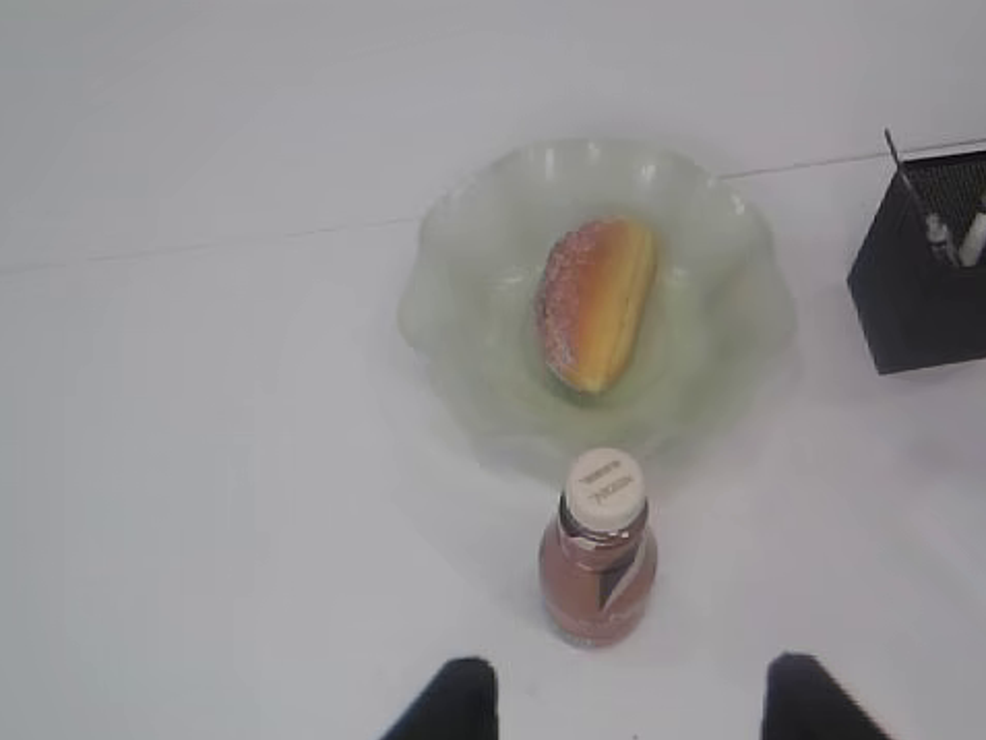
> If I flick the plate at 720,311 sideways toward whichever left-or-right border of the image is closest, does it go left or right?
right
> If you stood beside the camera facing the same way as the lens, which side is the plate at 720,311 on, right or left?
right
